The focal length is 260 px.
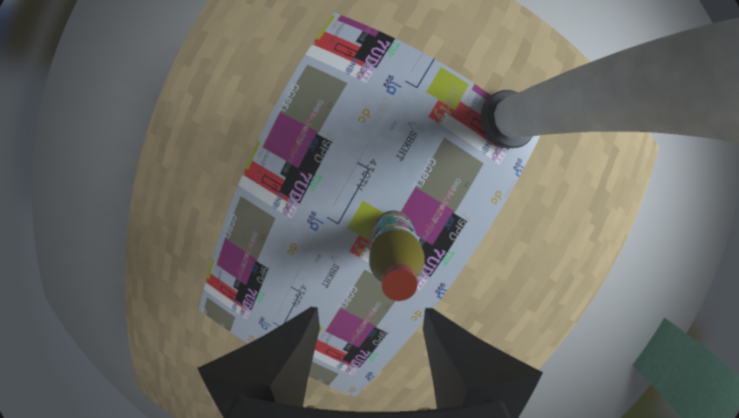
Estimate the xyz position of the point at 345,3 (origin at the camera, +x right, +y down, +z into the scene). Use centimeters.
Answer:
(-3.8, -32.8, 32.9)

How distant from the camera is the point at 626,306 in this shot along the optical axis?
1.230m

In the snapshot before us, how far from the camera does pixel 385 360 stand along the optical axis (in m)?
0.438

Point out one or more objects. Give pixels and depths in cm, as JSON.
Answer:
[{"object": "bottle", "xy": [396, 255], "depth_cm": 23.5}]

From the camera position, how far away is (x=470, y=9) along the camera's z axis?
1.042ft

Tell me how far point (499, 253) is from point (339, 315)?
0.949 ft

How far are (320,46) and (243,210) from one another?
290 mm

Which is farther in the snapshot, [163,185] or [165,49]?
[165,49]

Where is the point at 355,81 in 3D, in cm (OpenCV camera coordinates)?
(-2.0, -18.7, 35.3)

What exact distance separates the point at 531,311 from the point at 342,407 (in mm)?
455

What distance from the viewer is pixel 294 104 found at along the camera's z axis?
364 mm

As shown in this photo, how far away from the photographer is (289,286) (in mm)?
420

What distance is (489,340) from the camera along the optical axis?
42.1cm

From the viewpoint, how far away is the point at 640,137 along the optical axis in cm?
32.7

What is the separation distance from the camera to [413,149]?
36.8cm

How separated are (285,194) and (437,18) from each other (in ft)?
1.213

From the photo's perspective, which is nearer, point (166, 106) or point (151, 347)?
point (166, 106)

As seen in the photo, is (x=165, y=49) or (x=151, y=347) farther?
(x=165, y=49)
